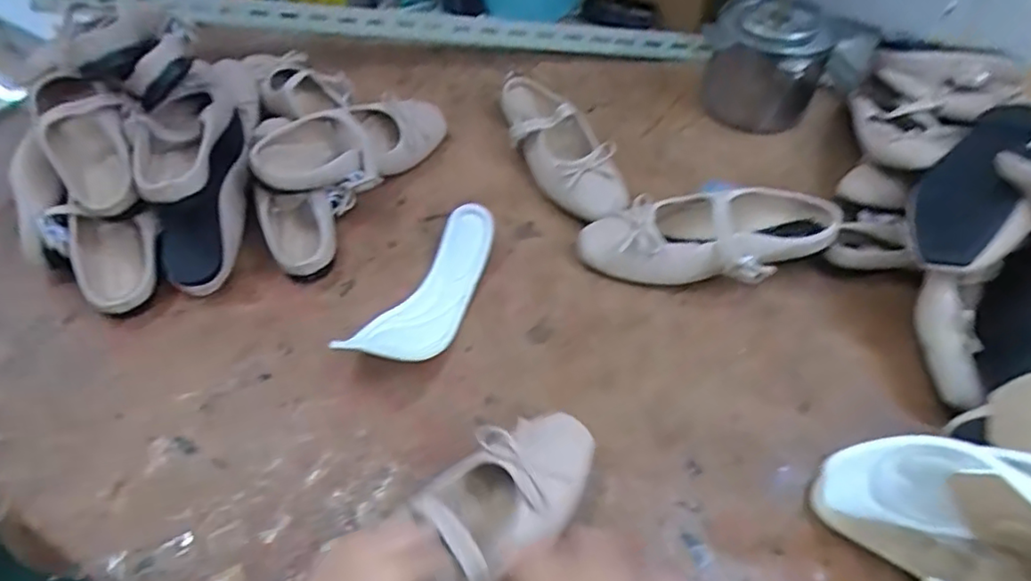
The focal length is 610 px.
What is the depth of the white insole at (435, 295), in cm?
58.2
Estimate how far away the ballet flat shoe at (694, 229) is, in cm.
60.1
